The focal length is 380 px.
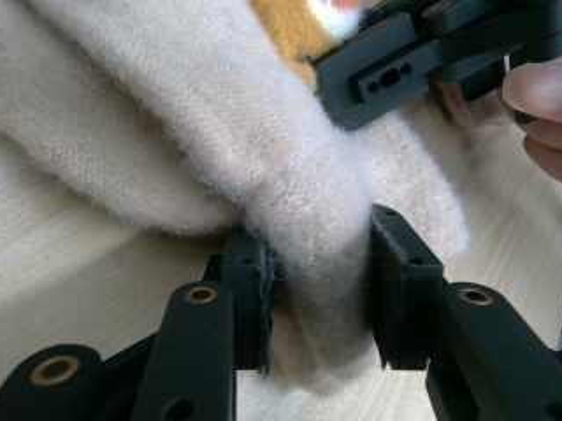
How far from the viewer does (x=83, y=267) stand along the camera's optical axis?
8.9 cm

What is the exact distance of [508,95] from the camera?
107 mm

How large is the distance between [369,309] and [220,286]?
38mm

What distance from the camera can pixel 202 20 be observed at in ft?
0.255

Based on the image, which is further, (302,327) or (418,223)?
(418,223)

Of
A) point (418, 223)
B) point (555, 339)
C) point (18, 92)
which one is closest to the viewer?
point (18, 92)

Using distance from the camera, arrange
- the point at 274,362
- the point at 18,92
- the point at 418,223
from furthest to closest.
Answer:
the point at 418,223 > the point at 274,362 > the point at 18,92

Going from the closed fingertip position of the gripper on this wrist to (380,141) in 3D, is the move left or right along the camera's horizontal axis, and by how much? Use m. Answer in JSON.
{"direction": "right", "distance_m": 0.020}

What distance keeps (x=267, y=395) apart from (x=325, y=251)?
0.042 m

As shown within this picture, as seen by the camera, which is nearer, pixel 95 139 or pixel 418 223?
pixel 95 139

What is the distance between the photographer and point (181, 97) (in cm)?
7.2

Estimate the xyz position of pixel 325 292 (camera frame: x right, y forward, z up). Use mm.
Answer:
(10, 83, -18)

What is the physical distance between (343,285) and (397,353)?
0.69 inches

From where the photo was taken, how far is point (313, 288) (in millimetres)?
82

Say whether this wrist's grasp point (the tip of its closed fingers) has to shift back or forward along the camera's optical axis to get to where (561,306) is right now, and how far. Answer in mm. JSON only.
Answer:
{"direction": "forward", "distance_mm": 100}

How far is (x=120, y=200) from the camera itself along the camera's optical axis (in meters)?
0.077

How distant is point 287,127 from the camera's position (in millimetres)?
80

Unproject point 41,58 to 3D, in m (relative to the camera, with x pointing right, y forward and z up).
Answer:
(-0.044, 0.070, 0.028)

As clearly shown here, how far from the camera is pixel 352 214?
85 mm

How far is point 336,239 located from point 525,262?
0.172m

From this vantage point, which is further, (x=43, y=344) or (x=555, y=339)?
(x=555, y=339)

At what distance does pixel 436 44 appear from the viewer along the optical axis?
10.3cm

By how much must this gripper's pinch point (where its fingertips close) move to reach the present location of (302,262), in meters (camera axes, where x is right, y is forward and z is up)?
(-0.005, -0.033, -0.003)

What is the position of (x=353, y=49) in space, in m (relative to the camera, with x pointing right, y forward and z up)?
(0.020, 0.104, 0.044)

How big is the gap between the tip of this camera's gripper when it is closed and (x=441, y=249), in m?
0.046

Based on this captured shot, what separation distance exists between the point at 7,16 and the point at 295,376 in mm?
96
